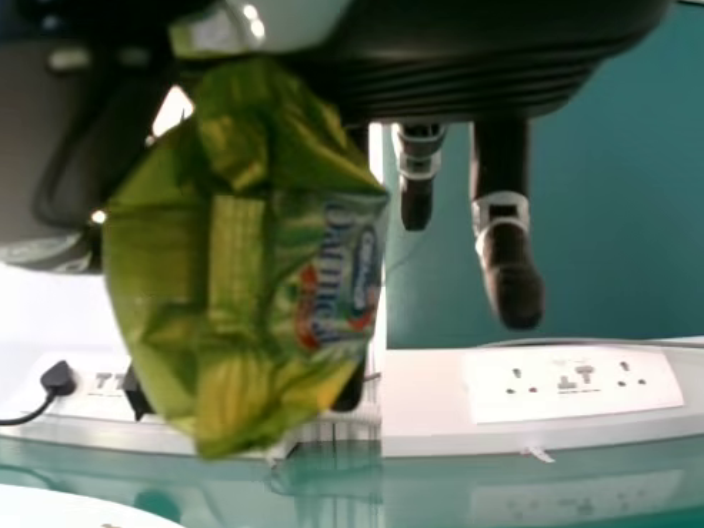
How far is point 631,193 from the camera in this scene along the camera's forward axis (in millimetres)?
597

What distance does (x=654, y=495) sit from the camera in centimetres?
36.3

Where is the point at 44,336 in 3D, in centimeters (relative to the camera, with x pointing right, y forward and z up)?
(-39.5, 62.8, -9.2)

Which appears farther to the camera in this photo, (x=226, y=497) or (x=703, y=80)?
(x=703, y=80)

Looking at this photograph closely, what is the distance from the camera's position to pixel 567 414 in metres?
0.477

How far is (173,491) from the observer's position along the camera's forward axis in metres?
0.420

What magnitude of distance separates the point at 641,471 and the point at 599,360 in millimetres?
145

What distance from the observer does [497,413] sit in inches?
19.32

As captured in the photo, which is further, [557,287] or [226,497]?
[557,287]

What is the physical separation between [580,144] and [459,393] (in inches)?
13.30

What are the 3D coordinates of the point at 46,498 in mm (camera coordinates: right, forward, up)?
(-181, 272, -138)

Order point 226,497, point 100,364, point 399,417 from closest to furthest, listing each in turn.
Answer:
point 226,497 < point 399,417 < point 100,364

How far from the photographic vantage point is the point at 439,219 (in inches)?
24.20

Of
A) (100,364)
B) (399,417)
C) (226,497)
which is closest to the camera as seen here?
(226,497)

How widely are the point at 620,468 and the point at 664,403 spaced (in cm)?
10.4

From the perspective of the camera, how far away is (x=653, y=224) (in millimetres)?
588

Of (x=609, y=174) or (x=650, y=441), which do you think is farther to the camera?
(x=609, y=174)

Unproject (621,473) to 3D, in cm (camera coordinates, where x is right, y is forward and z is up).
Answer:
(23.0, 40.7, -18.0)

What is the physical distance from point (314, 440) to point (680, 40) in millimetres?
689

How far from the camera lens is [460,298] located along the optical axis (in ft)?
1.961

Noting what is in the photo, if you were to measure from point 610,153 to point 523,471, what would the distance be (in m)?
0.399

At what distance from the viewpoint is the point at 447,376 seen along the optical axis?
1.765 ft

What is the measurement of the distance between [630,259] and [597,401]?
195 millimetres
